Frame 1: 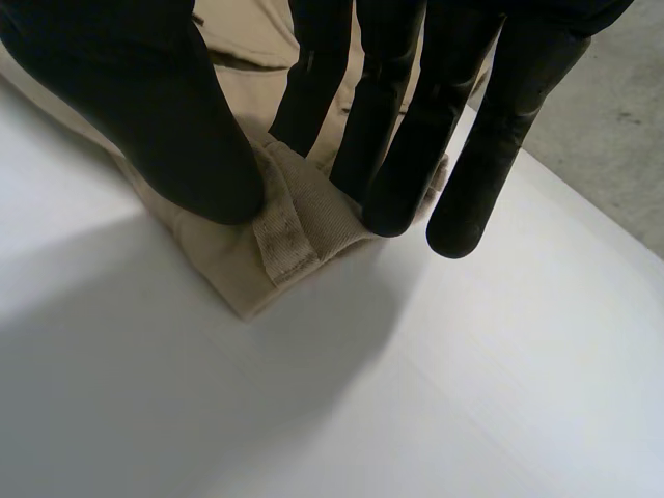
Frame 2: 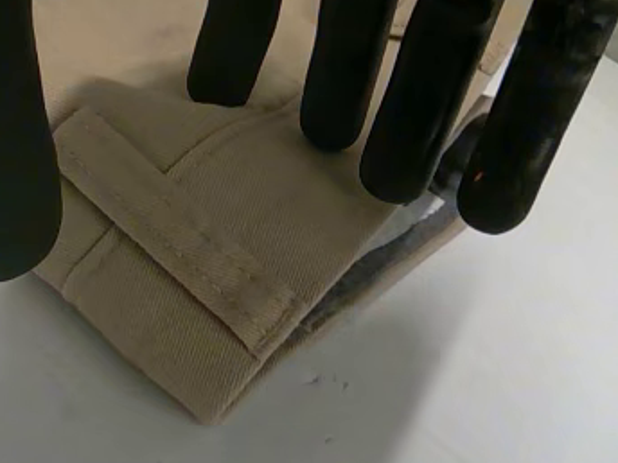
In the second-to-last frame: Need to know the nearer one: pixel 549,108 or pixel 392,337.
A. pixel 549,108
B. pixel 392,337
B.
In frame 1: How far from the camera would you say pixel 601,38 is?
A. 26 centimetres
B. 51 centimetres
B.
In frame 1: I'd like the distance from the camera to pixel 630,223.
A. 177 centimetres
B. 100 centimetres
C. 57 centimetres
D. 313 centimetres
C.
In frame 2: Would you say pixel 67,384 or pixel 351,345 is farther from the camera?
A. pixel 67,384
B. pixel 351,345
B.
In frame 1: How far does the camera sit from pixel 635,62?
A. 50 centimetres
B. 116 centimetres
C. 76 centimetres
A.
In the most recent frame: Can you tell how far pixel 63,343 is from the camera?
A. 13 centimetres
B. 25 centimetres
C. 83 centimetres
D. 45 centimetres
A.
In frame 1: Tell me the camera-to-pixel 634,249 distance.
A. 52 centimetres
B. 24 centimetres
A.
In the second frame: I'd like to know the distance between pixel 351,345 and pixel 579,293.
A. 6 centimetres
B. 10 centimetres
B.
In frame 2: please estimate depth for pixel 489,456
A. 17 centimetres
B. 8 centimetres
A.
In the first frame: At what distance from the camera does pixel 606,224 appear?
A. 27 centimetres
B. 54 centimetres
B.
